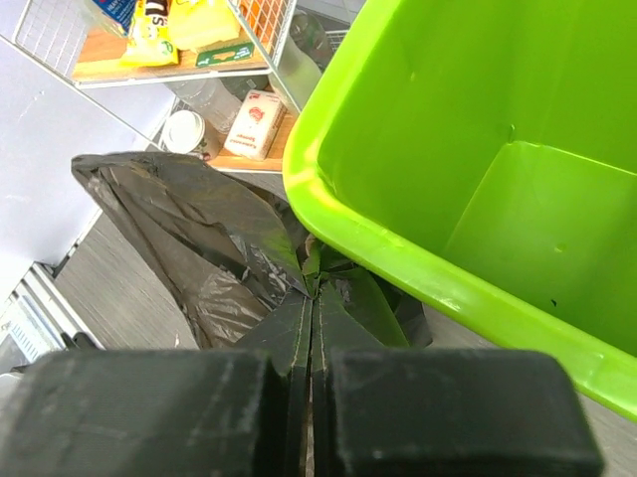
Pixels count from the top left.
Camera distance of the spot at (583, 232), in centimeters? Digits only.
45.8
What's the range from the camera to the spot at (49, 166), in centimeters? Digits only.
70.2
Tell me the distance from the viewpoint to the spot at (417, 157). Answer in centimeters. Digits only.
28.2
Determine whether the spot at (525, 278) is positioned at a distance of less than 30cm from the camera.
Nope
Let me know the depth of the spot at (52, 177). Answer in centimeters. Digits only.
71.7
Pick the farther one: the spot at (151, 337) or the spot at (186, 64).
spot at (151, 337)
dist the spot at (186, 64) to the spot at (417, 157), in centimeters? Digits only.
27.9
